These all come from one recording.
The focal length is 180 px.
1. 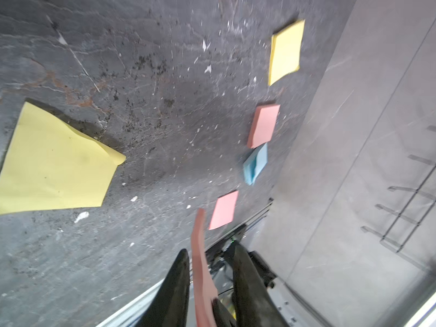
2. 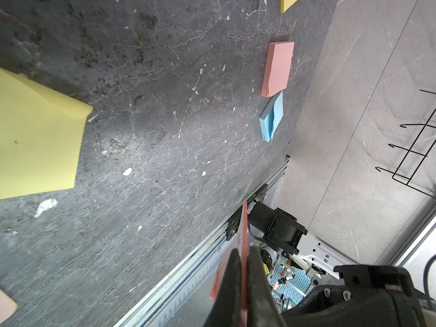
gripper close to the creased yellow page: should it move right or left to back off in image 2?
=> right
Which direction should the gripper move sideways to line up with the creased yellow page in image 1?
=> left
